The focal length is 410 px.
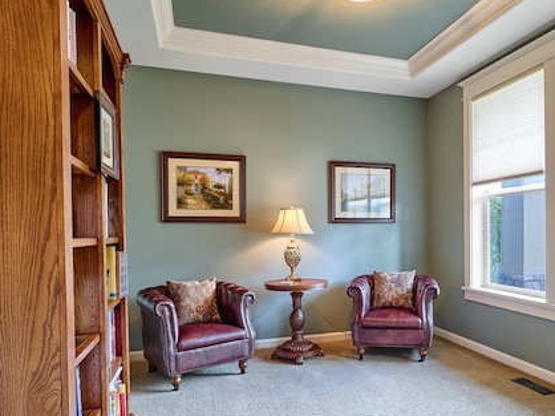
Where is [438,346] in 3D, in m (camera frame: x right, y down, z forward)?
(1.68, 1.44, 4.03)

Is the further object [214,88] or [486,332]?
[214,88]

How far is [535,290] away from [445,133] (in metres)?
1.98

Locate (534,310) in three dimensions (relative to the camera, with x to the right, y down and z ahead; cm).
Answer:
(213, 85, 312)

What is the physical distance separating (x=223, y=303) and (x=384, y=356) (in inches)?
62.7

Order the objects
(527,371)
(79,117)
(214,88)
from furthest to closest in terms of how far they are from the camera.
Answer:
(214,88) → (527,371) → (79,117)

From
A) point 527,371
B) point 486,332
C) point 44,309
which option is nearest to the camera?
point 44,309

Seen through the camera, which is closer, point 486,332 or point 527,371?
point 527,371

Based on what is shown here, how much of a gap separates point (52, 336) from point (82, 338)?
1.84 ft

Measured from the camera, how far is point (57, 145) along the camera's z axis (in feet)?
4.88

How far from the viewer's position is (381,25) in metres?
3.50

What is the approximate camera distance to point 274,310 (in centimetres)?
437

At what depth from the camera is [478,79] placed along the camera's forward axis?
3885 millimetres

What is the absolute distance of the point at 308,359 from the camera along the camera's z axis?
151 inches

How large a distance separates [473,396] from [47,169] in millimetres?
2915

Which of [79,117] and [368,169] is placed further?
[368,169]

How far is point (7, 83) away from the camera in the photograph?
1.49 meters

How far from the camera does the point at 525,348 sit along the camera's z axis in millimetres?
3208

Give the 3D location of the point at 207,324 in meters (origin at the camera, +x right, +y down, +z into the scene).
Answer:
(-0.57, 1.00, 3.57)

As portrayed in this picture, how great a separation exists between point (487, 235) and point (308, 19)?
2661 mm

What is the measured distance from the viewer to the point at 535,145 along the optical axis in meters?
3.26

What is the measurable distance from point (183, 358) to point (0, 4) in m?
2.53

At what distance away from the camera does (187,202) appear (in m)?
4.29
